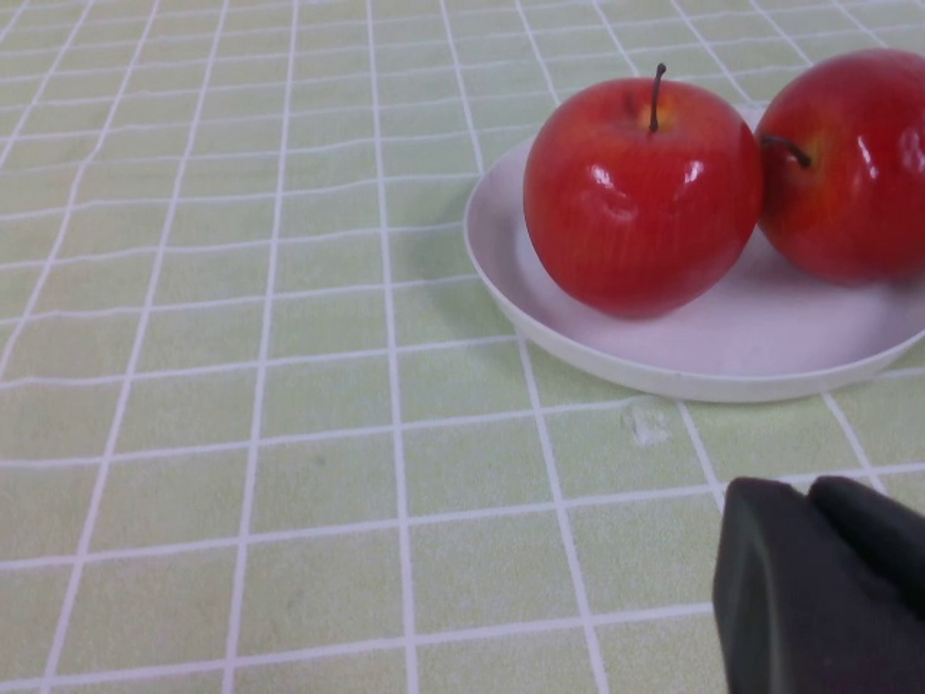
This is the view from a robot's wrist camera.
Q: How wide is the apple at x=643, y=172 where the fingers would close on it?
A: About 3.1 in
Q: How far off is the white plate from whoever took this picture?
A: About 12.3 in
Q: Distance of the apple at x=643, y=172 from the lens?
A: About 10.9 in
